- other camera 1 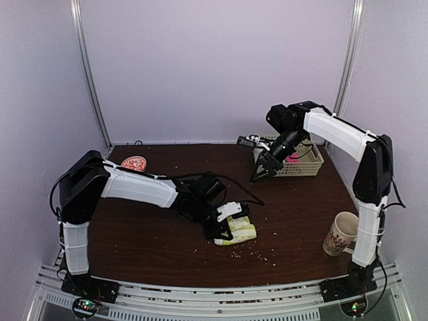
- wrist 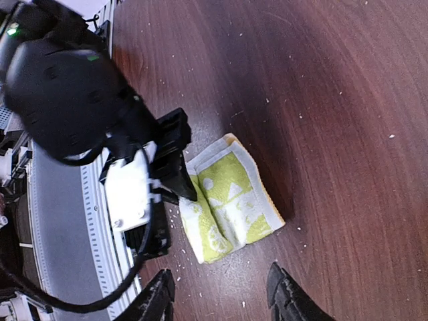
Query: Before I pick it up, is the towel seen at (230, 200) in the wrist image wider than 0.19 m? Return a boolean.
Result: false
